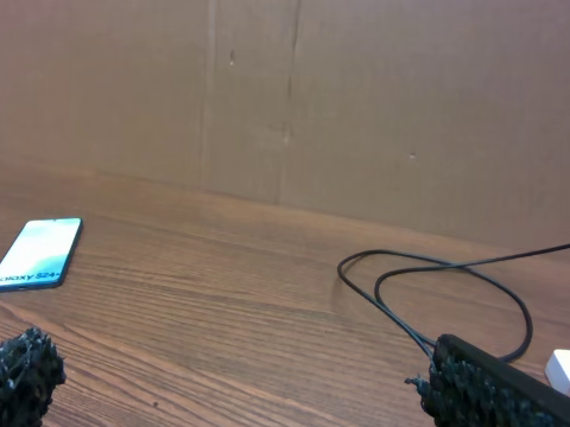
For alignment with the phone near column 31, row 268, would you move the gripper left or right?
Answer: Pretty sure it's left.
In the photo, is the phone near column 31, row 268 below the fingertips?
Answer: No.
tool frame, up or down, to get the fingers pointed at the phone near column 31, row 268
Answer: Move down.
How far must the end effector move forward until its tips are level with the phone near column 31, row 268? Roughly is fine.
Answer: The phone near column 31, row 268 is 0.29 metres ahead.
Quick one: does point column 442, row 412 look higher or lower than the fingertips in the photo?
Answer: In the photo, point column 442, row 412 appears lower than the fingertips.
